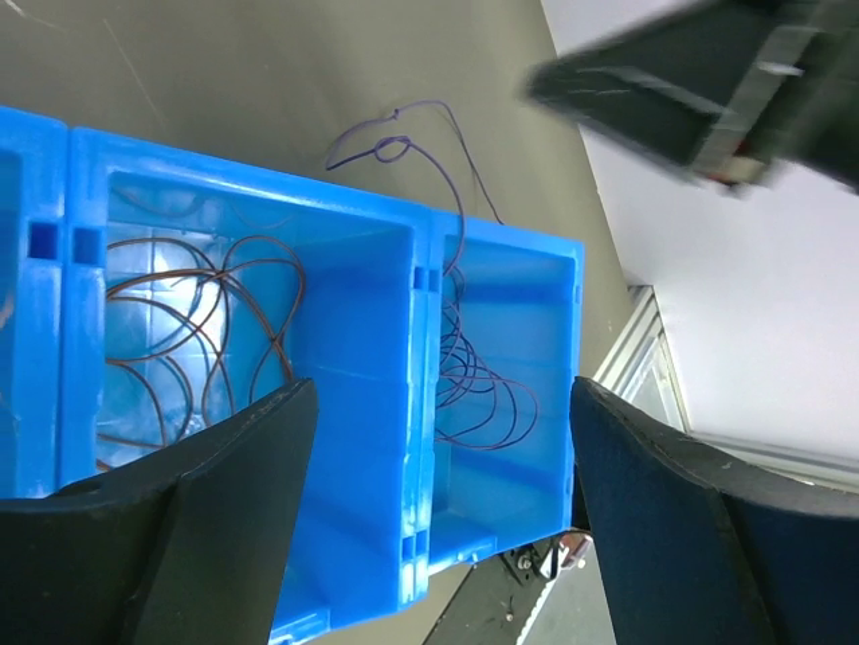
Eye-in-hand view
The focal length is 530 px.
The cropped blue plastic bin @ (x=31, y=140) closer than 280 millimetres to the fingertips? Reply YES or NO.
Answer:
YES
